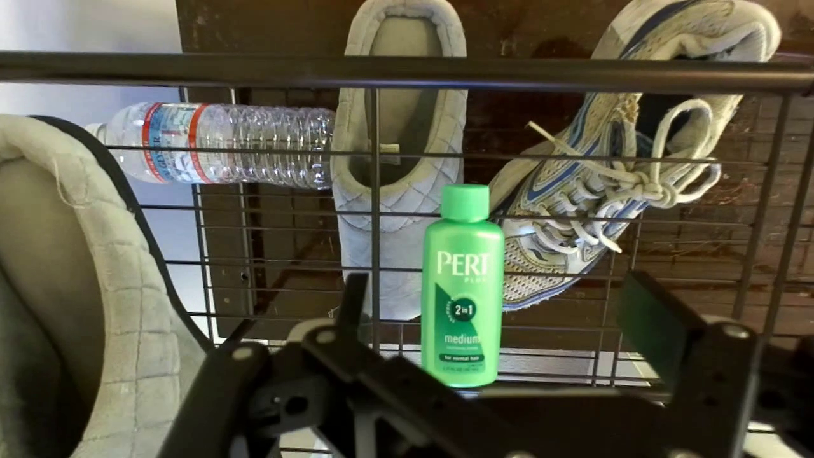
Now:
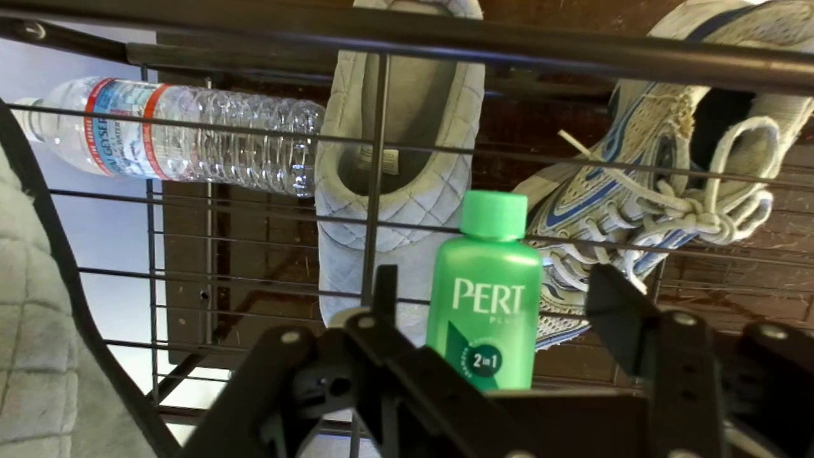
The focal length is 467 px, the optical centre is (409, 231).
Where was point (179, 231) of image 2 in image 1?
[218, 223]
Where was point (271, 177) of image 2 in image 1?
[295, 175]
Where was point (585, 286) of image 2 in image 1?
[564, 249]
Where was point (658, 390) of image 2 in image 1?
on the gripper
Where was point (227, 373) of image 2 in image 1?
[270, 342]
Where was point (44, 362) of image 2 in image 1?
[157, 327]
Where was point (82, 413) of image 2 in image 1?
[182, 361]
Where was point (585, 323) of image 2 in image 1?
[568, 279]
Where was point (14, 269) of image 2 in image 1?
[132, 264]
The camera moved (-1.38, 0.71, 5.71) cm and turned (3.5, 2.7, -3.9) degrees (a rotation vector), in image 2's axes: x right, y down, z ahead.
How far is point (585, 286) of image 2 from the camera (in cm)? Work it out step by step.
Match in image 1: (564, 249)
Lens distortion: small
With the camera's turn undone = (564, 249) rotated by (-3.5, -2.7, 3.9) degrees = (538, 287)
Disparity in x = 538 - 585 = -47 px
Pixels from centre = 538 - 409 = 129 px
Depth = (focal length * move right - pixels from centre * move ahead) / disparity = (467 * (-1.38) - 129 * 5.71) / (-47) = (-644.46 - 736.59) / (-47) = -1381.05 / (-47) = 29.4 cm
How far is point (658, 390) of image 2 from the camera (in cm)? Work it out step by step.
Match in image 1: it moves with the camera, so can't triangulate
Depth by eye ~ 8.7 cm
